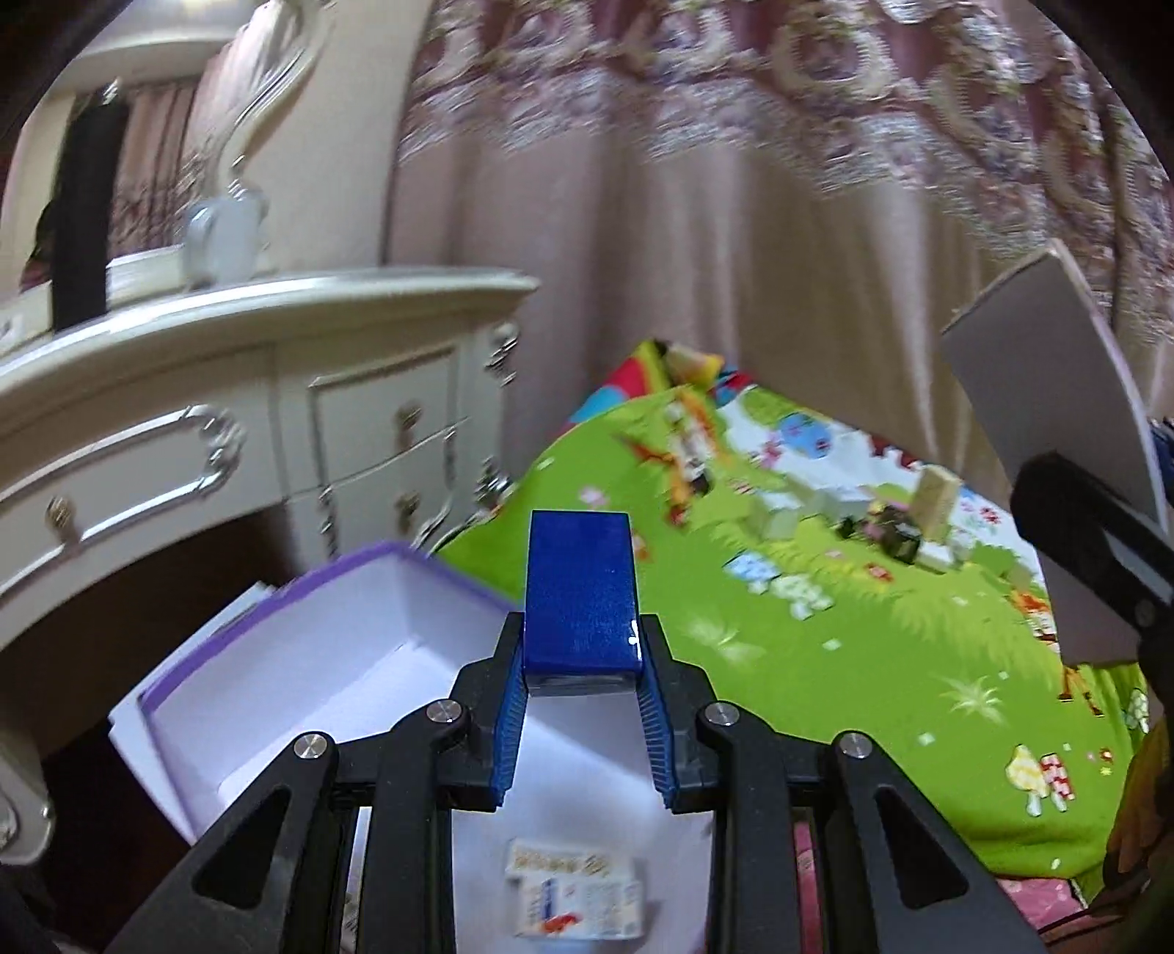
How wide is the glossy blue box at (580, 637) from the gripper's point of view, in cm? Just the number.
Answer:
2.8
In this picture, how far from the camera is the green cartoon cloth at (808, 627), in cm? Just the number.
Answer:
31.7
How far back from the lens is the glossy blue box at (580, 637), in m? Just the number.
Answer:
0.106
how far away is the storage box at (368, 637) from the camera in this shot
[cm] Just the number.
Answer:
33.7
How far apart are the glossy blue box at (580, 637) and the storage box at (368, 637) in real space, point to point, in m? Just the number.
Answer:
0.301
